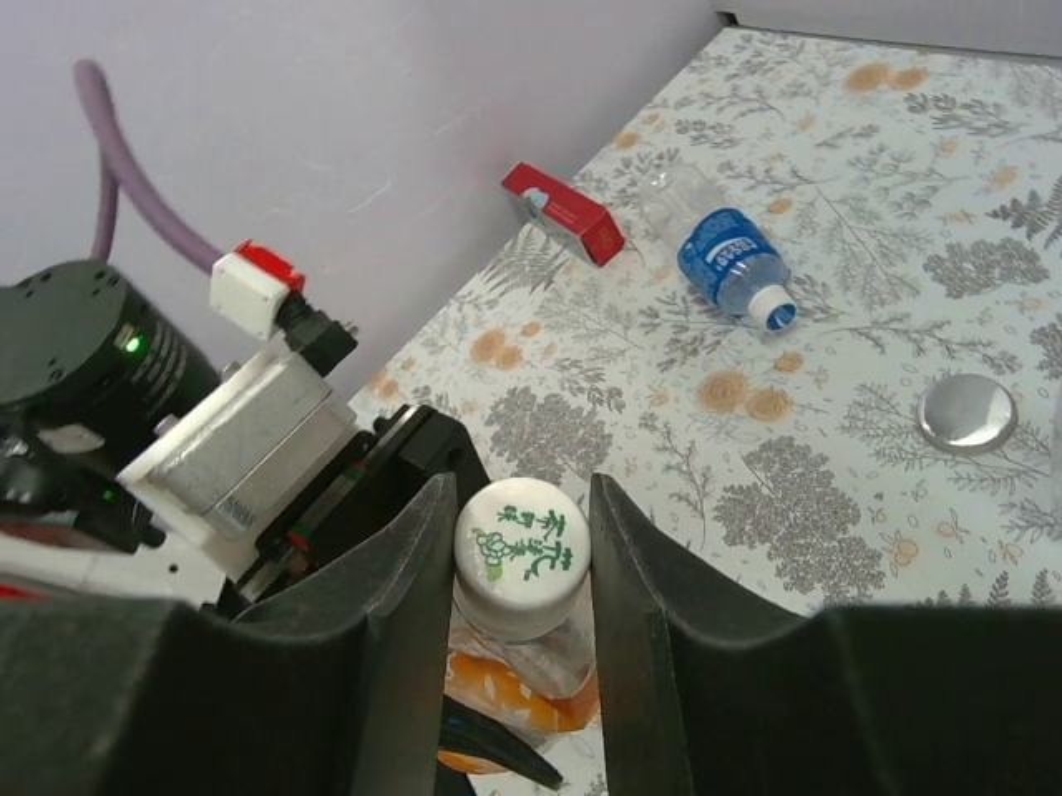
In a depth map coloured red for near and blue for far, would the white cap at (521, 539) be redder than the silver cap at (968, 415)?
Yes.

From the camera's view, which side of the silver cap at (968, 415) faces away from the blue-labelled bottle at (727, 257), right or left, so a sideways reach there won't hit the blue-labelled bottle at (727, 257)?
Right.

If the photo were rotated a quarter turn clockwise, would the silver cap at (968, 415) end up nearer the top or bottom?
Bottom.

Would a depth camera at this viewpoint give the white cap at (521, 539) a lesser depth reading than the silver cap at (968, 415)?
Yes.

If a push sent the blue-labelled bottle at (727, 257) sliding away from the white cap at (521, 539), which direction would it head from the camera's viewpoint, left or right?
Right.

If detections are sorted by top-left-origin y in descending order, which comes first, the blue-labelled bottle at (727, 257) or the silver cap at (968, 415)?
The silver cap.

